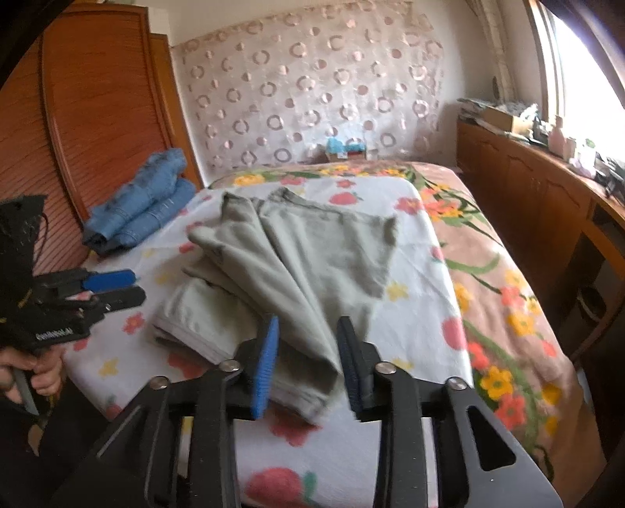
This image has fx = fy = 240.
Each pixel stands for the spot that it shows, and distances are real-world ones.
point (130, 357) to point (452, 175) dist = 146.2 cm
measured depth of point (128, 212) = 34.9 cm
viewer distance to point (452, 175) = 109.8 cm
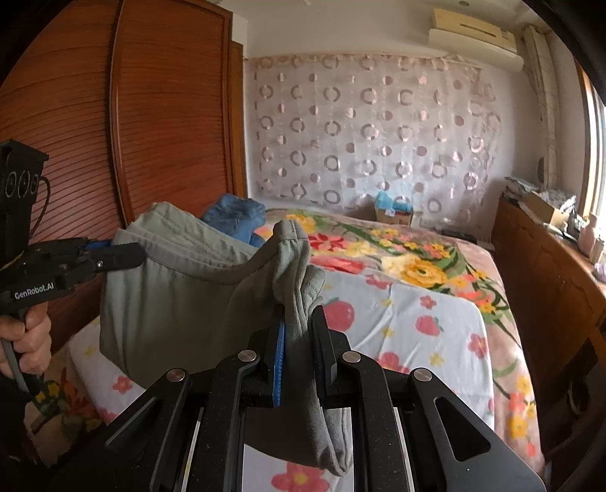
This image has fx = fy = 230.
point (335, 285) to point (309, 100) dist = 190.4 cm
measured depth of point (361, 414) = 4.9 cm
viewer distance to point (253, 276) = 14.7 cm
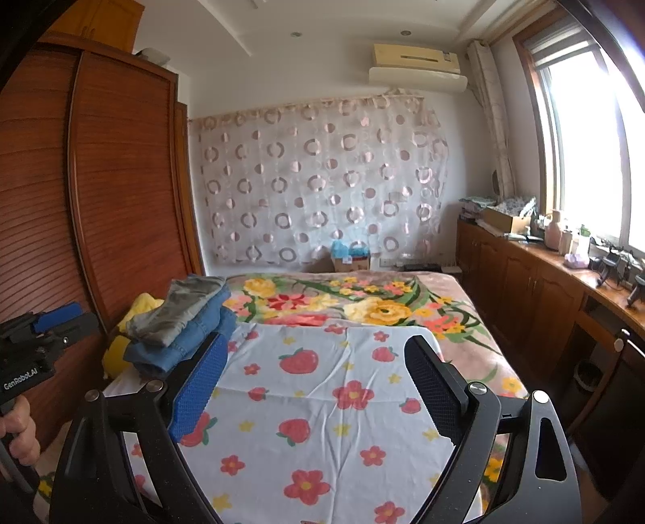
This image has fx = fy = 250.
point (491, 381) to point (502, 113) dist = 199.1 cm
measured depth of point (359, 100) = 173.5 cm
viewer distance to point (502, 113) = 127.5 cm
